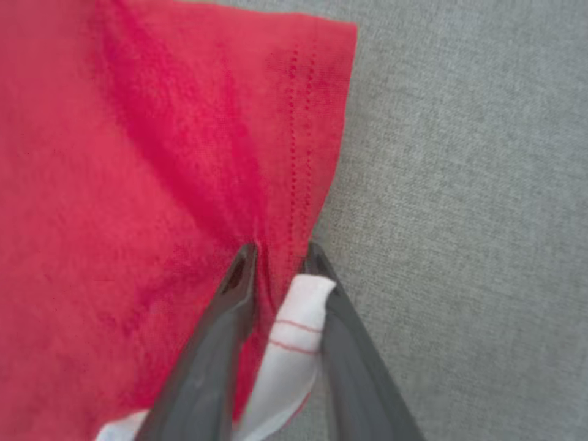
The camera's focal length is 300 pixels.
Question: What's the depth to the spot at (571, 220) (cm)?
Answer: 9.7 cm

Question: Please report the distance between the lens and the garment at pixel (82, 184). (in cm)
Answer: 9.6 cm

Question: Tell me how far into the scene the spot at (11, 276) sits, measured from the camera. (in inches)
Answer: 3.7 in

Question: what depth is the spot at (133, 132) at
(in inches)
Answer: 3.8 in

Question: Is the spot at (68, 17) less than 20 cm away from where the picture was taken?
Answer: yep

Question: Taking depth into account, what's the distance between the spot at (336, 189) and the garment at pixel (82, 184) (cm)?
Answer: 8.2 cm

